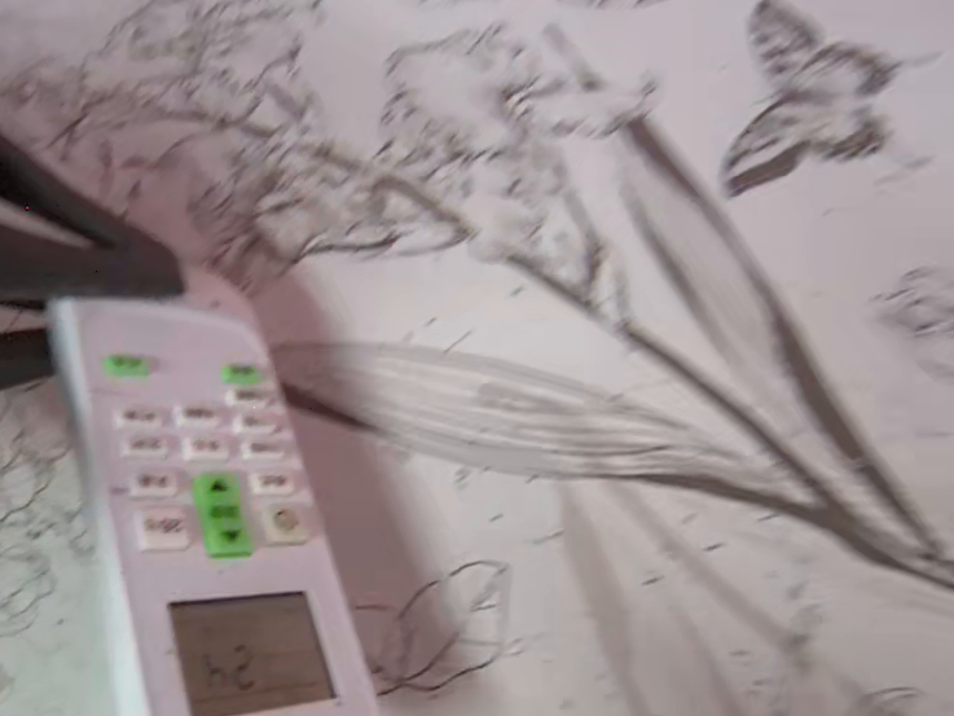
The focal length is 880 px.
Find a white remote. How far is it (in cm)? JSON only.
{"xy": [246, 706], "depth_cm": 18.8}
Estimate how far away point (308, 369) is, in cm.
29.5
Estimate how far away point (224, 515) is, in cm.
21.2
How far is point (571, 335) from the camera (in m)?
0.289
